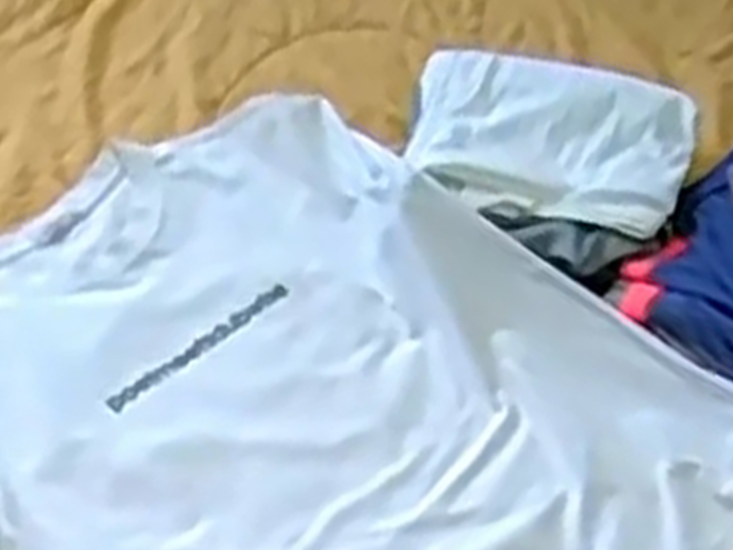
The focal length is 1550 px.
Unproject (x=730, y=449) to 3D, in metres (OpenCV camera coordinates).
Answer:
(0.287, 0.137, 1.199)

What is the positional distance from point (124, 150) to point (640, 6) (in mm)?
526

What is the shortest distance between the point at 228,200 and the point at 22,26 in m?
0.31

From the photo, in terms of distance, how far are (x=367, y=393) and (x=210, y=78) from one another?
43.1cm

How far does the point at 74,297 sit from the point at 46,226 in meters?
0.09

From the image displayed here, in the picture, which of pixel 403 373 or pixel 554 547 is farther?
pixel 403 373

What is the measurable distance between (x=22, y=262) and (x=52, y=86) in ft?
0.67

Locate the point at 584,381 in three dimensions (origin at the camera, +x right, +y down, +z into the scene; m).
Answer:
(0.178, 0.087, 1.255)

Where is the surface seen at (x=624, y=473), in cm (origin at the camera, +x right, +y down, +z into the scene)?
(20.1, 15.4, 118.9)

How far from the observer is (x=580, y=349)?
49.97 inches

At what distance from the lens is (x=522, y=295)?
4.236ft

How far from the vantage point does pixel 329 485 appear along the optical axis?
1.20 m

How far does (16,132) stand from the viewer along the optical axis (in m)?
1.44

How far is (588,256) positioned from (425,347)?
157 millimetres

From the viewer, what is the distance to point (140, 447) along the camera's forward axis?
1223mm

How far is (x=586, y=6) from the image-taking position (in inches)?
60.79

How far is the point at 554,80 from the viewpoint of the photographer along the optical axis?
54.46 inches

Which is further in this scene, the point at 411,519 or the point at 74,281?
the point at 74,281

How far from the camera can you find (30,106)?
146.2 cm

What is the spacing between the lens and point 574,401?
124.7cm

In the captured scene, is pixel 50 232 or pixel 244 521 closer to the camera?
pixel 244 521
